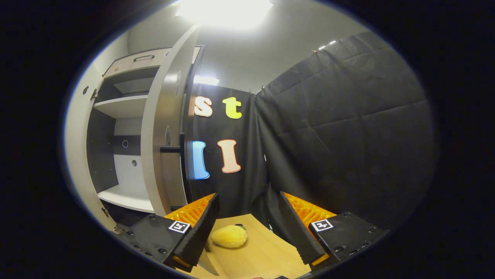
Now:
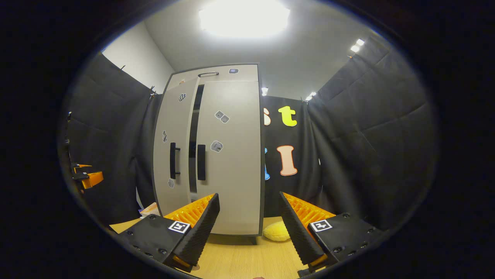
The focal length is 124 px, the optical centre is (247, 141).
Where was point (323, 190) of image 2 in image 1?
[271, 188]
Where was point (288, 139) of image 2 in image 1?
[231, 133]
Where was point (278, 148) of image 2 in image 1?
[219, 143]
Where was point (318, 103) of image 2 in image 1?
[266, 95]
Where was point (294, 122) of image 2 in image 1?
[239, 115]
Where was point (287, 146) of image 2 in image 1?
[229, 140]
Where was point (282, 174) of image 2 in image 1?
[223, 171]
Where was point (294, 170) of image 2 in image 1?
[238, 167]
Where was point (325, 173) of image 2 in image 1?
[271, 170]
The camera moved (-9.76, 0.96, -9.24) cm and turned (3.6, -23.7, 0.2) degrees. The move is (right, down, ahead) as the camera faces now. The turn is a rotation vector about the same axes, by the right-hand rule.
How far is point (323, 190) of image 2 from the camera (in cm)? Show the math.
Same point in image 1: (271, 188)
Lens distortion: too large to triangulate
Depth ≈ 89.2 cm
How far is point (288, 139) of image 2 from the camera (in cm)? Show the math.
Same point in image 1: (231, 133)
Lens distortion: small
With the camera's turn undone = (231, 133) rotated by (-3.6, 23.7, -0.2) degrees = (283, 141)
Disparity in x = 283 - 288 = -5 px, too small to triangulate
Depth ≈ 108.4 cm
